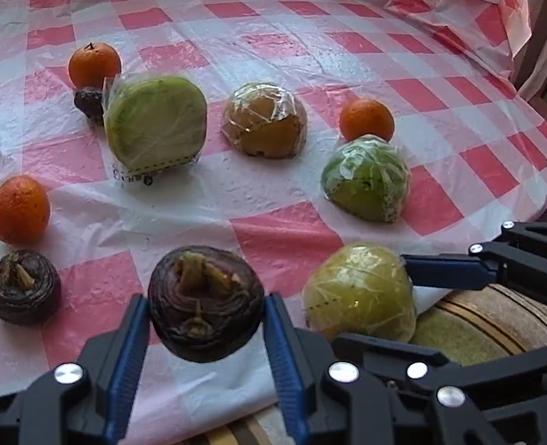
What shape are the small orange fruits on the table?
Round, like small balls
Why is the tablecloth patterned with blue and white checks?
The checks are red and white, not blue.
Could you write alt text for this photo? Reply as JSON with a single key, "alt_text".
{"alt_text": "A robot gripper reaches toward a dark, round item on a checked tablecloth, with orange fruits and plastic-wrapped produce around it."}
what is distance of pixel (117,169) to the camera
approx. 20.7 centimeters
